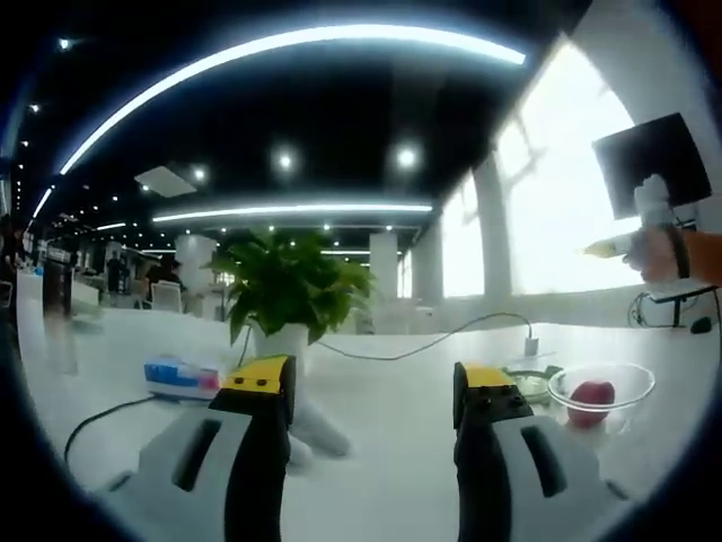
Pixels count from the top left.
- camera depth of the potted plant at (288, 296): 0.40 m
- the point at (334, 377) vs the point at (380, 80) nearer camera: the point at (334, 377)
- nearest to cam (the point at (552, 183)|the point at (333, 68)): the point at (552, 183)
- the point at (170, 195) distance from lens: 2.93 m
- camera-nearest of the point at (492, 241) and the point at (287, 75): the point at (287, 75)
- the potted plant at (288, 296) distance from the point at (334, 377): 0.22 m
